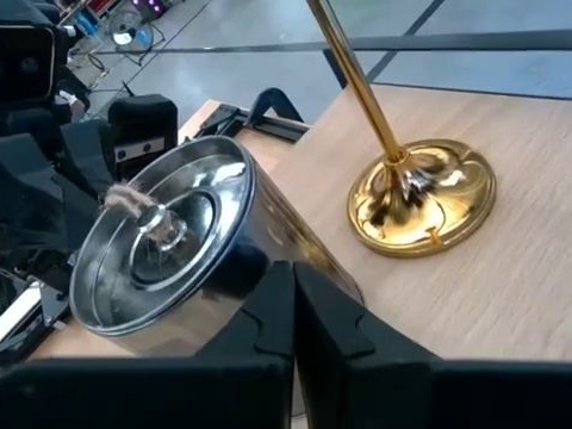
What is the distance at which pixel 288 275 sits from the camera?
0.306 feet

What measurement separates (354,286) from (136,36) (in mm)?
5603

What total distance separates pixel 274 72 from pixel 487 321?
280.6 cm

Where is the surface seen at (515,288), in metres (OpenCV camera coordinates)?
(0.080, 0.026, 0.140)

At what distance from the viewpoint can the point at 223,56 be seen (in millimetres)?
3434

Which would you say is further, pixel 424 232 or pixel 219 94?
pixel 219 94

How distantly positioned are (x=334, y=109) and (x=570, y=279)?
17.1 centimetres

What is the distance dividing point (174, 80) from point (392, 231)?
3.98 m

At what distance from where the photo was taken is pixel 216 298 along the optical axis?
101 millimetres

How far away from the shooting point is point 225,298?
0.10 m

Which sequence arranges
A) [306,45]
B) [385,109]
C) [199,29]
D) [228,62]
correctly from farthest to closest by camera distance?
[199,29], [228,62], [306,45], [385,109]

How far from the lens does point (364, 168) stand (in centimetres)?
21.3

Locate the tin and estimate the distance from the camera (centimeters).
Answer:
(166,243), 11.1 centimeters

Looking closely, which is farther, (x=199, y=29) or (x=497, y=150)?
(x=199, y=29)

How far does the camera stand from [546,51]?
0.654 ft

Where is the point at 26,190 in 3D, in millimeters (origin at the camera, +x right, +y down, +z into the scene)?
(-119, -11, 168)

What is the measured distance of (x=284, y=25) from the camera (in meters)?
3.16

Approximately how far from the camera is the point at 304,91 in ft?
7.79
